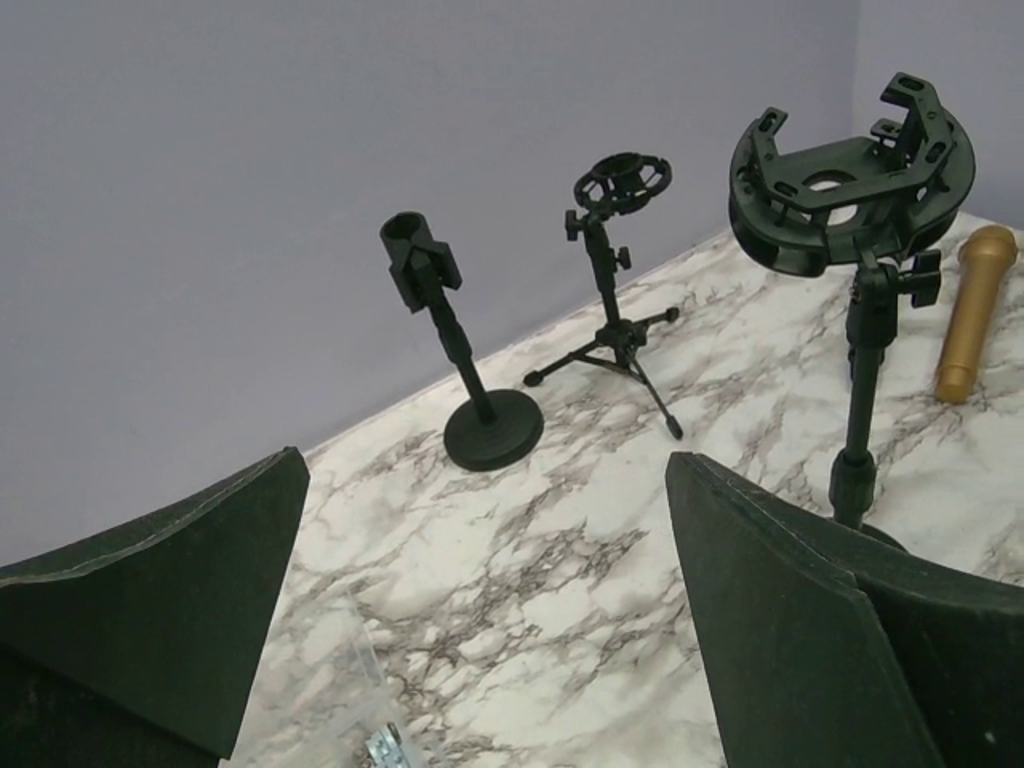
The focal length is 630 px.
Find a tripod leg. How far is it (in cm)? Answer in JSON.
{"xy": [631, 356], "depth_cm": 65.0}
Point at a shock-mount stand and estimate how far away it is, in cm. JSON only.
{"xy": [620, 184], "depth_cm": 60.7}
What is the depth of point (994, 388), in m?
0.546
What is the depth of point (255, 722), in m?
0.507
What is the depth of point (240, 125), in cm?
55.3
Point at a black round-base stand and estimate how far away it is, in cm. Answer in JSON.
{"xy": [496, 428], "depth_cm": 66.4}
